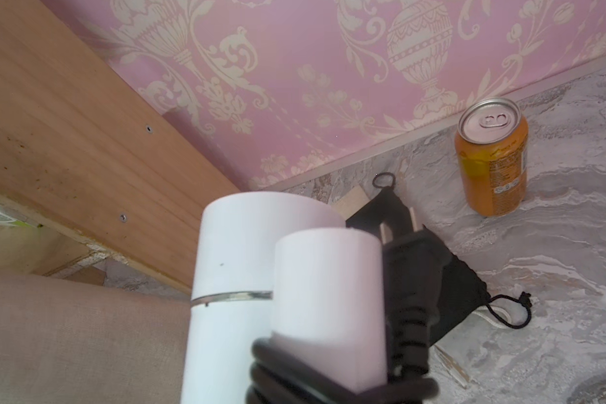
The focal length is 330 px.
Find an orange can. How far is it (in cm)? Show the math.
Pixel: (491, 142)
Opposite edges: (491, 98), (491, 215)
Size in pixels = 215 - 98 = 117 px
Real size ≈ 11.4 cm
Depth = focal length * real size / size in pixels = 330 * 11.4 / 117 = 32.2 cm
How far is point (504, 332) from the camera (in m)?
0.332
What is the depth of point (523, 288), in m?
0.342
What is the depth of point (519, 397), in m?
0.304
